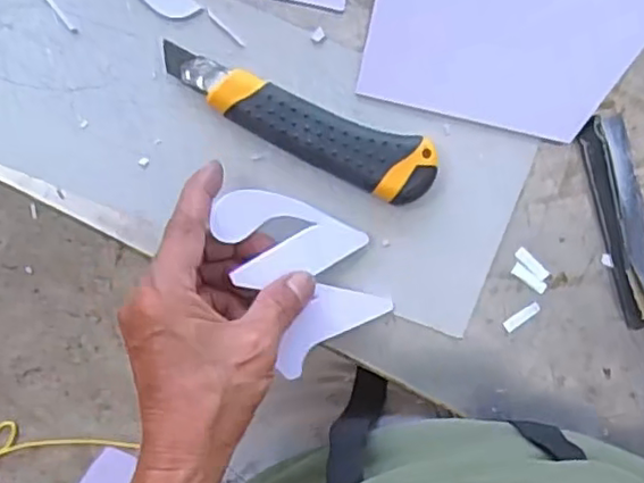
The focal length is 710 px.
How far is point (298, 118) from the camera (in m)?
0.405
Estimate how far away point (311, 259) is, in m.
0.407
